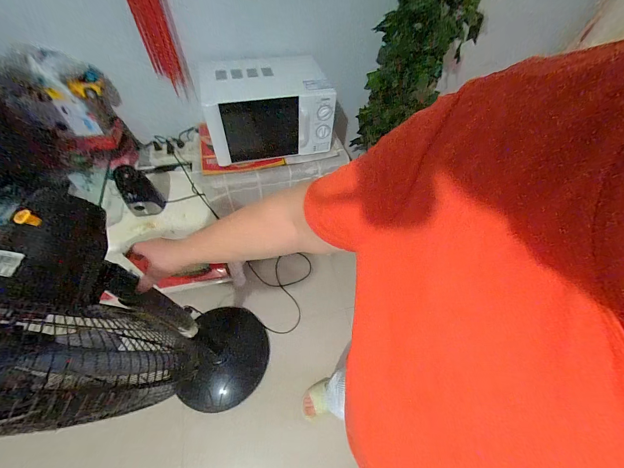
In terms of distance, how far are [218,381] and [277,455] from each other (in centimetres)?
40.8

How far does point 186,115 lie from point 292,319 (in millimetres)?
1072

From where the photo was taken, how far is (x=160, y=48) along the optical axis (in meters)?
0.924

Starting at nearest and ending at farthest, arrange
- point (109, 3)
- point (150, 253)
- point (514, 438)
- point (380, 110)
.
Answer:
point (514, 438) < point (150, 253) < point (109, 3) < point (380, 110)

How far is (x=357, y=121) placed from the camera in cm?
126.2

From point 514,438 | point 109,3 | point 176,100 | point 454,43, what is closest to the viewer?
point 514,438

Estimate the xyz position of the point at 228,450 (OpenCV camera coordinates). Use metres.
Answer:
(-0.351, 0.909, 1.130)

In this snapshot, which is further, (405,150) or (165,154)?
(165,154)

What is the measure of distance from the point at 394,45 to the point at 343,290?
1119mm

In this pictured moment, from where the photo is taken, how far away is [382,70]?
1.023 meters

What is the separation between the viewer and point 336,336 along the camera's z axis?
1.388 meters

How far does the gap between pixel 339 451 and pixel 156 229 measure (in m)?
1.227

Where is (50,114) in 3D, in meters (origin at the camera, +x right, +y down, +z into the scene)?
(-0.903, -0.414, 0.929)

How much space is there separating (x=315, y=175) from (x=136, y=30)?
0.755m

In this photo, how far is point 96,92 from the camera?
3.184 ft

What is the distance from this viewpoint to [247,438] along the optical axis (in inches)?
45.60

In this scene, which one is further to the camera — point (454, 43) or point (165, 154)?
point (165, 154)

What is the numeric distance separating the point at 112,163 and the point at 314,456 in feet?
5.001

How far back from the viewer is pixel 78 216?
3.191ft

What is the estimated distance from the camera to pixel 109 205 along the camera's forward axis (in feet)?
3.275

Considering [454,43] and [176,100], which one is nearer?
[454,43]

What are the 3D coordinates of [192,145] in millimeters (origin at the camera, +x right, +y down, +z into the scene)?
(-521, -384, 1170)

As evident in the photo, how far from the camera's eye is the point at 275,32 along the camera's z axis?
2.940 feet
